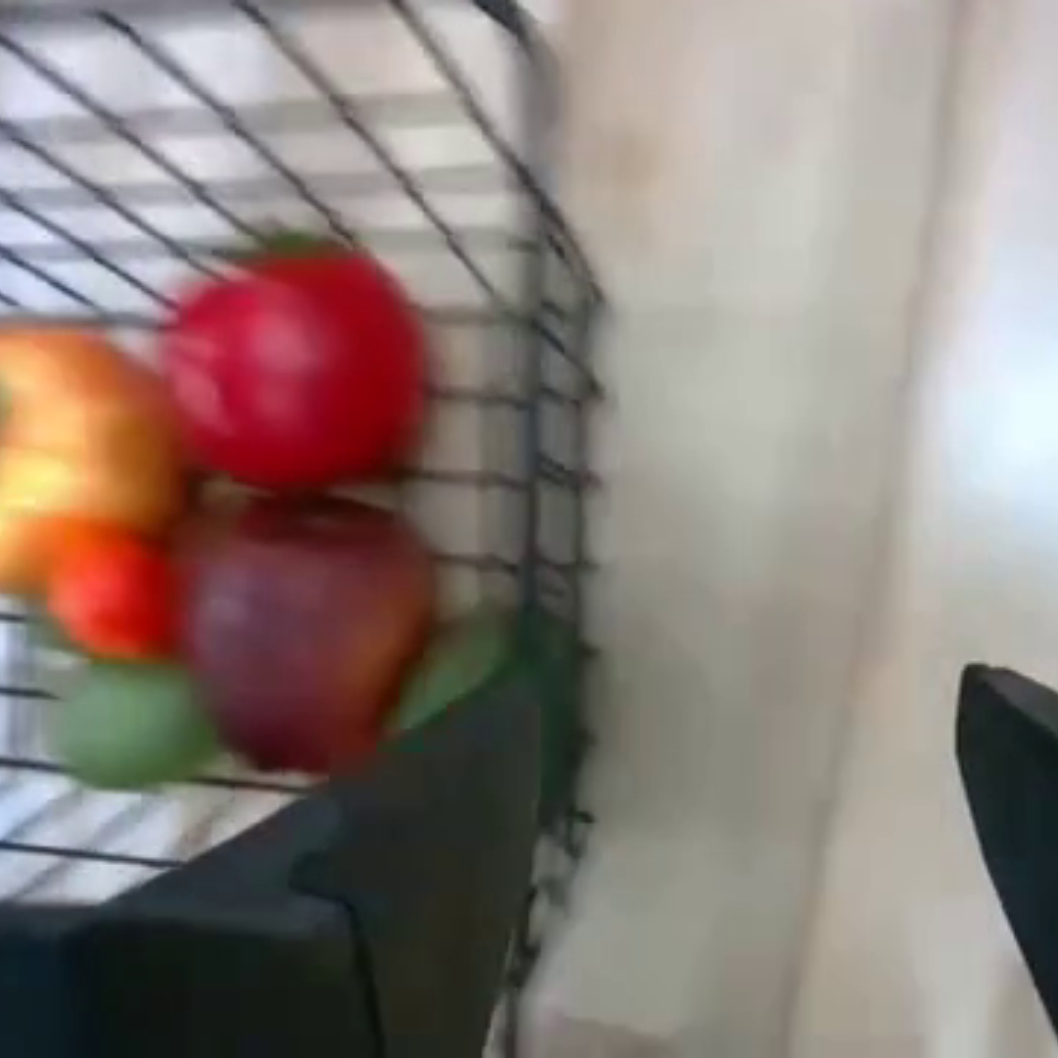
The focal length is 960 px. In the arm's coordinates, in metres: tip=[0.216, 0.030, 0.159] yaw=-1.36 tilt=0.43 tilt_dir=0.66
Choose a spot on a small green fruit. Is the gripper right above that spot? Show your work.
Small green fruit: at (133, 733)
Going straight down, the gripper lands at: (821, 626)
Error right in the picture ≈ -0.182 m
Error up in the picture ≈ -0.027 m
Picture right, in the arm's axes = (cos(yaw), sin(yaw)) = (cos(-1.36), sin(-1.36)) = (0.209, -0.978)
Picture up, in the arm's axes = (-sin(yaw), cos(yaw)) = (0.978, 0.209)
Move = error right × picture right + error up × picture up = -0.182 × (0.209, -0.978) + (-0.027) × (0.978, 0.209) = (-0.064, 0.172) m
Goal = tip + move = (0.216, 0.030) + (-0.064, 0.172) = (0.152, 0.202) m
Length of the move = √((-0.064)² + 0.172²) = 0.184 m
Lined up (within 0.02 m)? 0.184 ≥ 0.02, so no
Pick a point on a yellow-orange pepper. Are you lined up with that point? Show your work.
Yellow-orange pepper: at (74, 456)
Going straight down, the gripper lands at: (821, 626)
Error right in the picture ≈ -0.191 m
Error up in the picture ≈ 0.047 m
Picture right, in the arm's axes = (cos(yaw), sin(yaw)) = (cos(-1.36), sin(-1.36)) = (0.209, -0.978)
Picture up, in the arm's axes = (-sin(yaw), cos(yaw)) = (0.978, 0.209)
Move = error right × picture right + error up × picture up = -0.191 × (0.209, -0.978) + 0.047 × (0.978, 0.209) = (0.006, 0.197) m
Goal = tip + move = (0.216, 0.030) + (0.006, 0.197) = (0.222, 0.227) m
Length of the move = √(0.006² + 0.197²) = 0.197 m
Lined up (within 0.02 m)? 0.197 ≥ 0.02, so no
